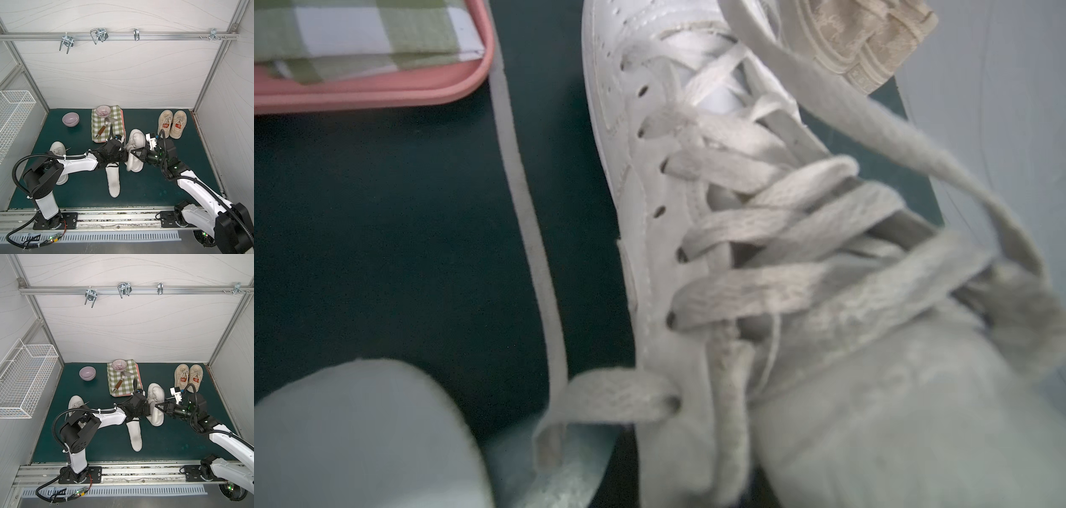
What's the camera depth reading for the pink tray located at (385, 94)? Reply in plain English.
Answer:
The pink tray located at (385, 94) is at a depth of 11.0 centimetres.
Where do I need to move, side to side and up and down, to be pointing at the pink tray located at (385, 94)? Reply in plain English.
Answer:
For a straight-on approach to the pink tray located at (385, 94), shift the end effector 10.6 centimetres to the left and 8.9 centimetres up.
